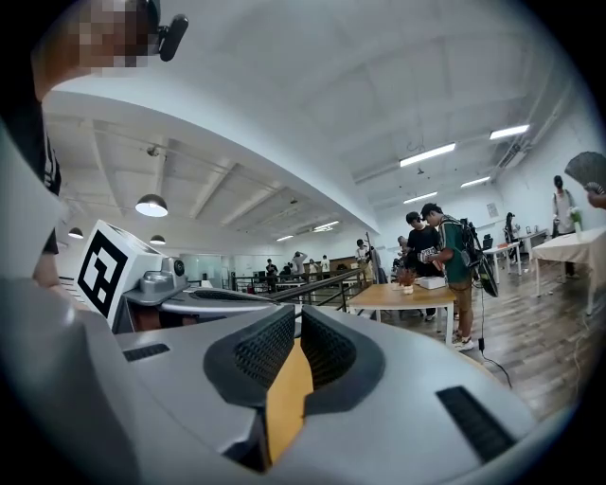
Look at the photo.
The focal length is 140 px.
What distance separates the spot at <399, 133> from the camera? about 241.4 centimeters
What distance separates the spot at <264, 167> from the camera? about 138.4 centimeters
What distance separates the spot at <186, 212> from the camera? about 498.6 centimeters
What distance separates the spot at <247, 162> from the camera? about 128.0 centimeters
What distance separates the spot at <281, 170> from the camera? about 147.7 centimeters
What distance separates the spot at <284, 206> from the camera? about 521.7 centimeters
